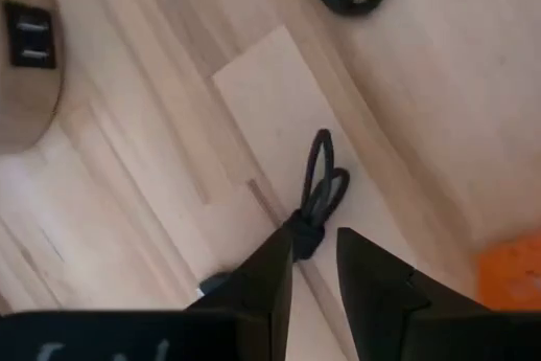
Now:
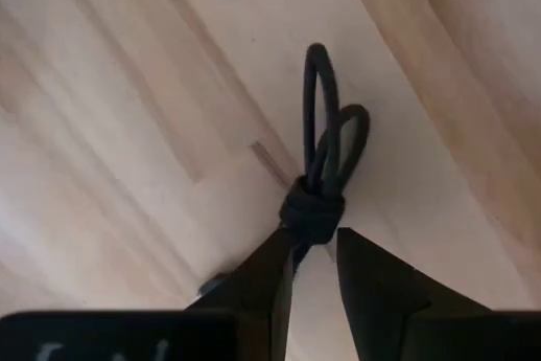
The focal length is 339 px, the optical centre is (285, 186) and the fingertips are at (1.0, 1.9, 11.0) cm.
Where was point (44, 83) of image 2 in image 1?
[103, 124]
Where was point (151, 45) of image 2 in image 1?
[185, 106]
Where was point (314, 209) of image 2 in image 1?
[303, 233]
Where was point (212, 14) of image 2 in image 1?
[229, 93]
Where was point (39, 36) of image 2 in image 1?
[107, 93]
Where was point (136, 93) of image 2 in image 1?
[169, 137]
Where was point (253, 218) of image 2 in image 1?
[244, 235]
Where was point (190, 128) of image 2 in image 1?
[205, 165]
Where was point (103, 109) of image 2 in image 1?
[143, 145]
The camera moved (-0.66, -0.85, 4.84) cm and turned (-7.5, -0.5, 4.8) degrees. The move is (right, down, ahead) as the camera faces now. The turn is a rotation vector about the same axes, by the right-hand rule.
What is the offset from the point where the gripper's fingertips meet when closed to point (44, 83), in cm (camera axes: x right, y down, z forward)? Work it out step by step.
In image 1: (103, 124)
Lens distortion: small
With the camera's turn undone = (103, 124) rotated by (7.5, 0.5, -4.8) degrees = (95, 93)
Shift in x = 95 − 44 = 51 px
Pixels from centre = 95 − 285 = -190 px
Depth = (focal length × move right − pixels from centre × move ahead) ÷ shift = (339 × (-0.66) − (-190) × 4.84) ÷ 51 = (-223.74 − (-919.6)) ÷ 51 = 695.86 ÷ 51 = 13.6 cm
Right of the camera = (x − centre x) × depth ÷ focal length = (44 − 285) × 13.6 ÷ 339 = -9.7 cm
Down from the camera = (y − centre y) × depth ÷ focal length = (83 − 186) × 13.6 ÷ 339 = -4.1 cm
Offset = (right, down, depth) − fingertips = (-9.7, -4.1, 13.6) − (1.0, 1.9, 11.0) = (-10.7, -6.0, 2.6) cm
Between the fingers? no
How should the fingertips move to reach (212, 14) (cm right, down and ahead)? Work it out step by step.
In image 1: (229, 93)
Lens distortion: small
With the camera's turn undone = (229, 93) rotated by (7.5, 0.5, -4.8) degrees = (220, 49)
Shift in y = 49 − 14 = 35 px
Pixels from centre = 49 − 186 = -137 px
Depth = (focal length × move down − pixels from centre × move ahead) ÷ shift = (339 × (-0.85) − (-137) × 4.84) ÷ 35 = (-288.15 − (-663.08)) ÷ 35 = 374.93 ÷ 35 = 10.7 cm
Right of the camera = (x − centre x) × depth ÷ focal length = (212 − 285) × 10.7 ÷ 339 = -2.3 cm
Down from the camera = (y − centre y) × depth ÷ focal length = (14 − 186) × 10.7 ÷ 339 = -5.4 cm
Offset = (right, down, depth) − fingertips = (-2.3, -5.4, 10.7) − (1.0, 1.9, 11.0) = (-3.3, -7.3, -0.3) cm
Between the fingers? no
